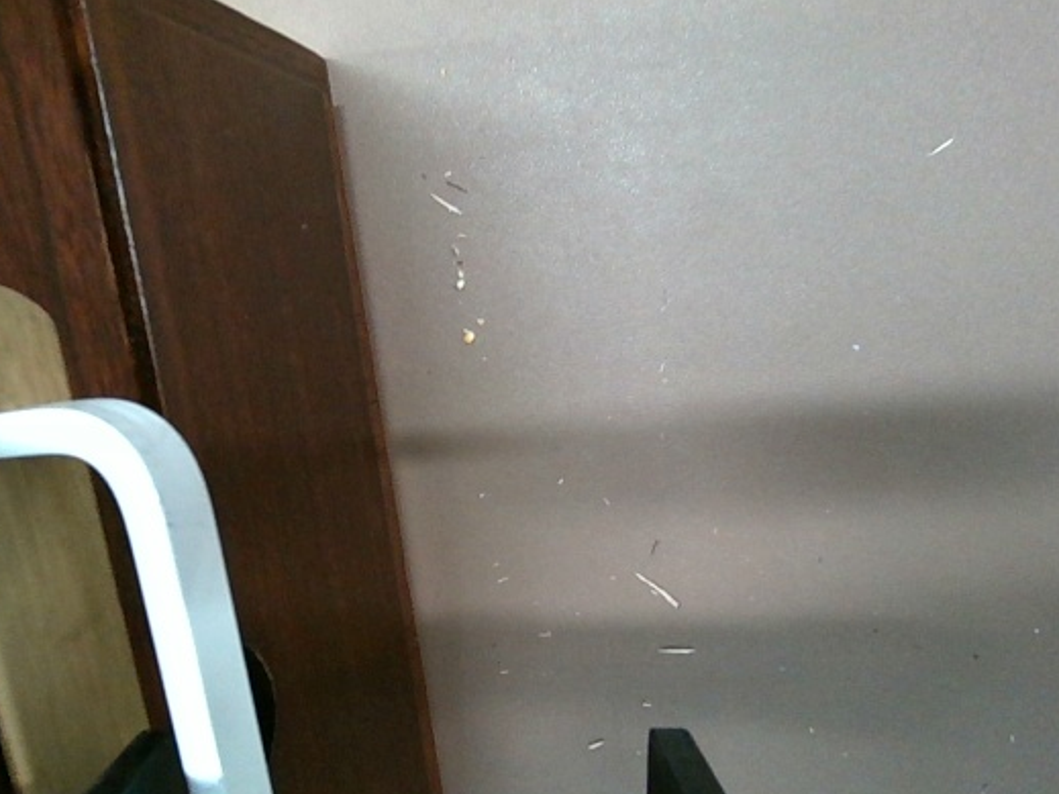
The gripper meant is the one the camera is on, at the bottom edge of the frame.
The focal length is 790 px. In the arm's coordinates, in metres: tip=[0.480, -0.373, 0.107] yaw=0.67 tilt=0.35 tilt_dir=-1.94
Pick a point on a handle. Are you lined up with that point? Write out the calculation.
Handle: at (139, 454)
Spot straight below the gripper: (537, 554)
Offset right in the image ≈ -0.028 m
Offset up in the image ≈ 0.072 m
Image right, in the arm's axes = (cos(yaw), sin(yaw)) = (cos(0.67), sin(0.67)) = (0.784, 0.621)
Image up, in the arm's axes = (-sin(yaw), cos(yaw)) = (-0.621, 0.784)
Move = offset right × image right + offset up × image up = -0.028 × (0.784, 0.621) + 0.072 × (-0.621, 0.784) = (-0.067, 0.039) m
Target = tip + move = (0.480, -0.373) + (-0.067, 0.039) = (0.413, -0.334) m
Length of the move = √((-0.067)² + 0.039²) = 0.078 m
Lined up (within 0.02 m)? 0.078 ≥ 0.02, so no
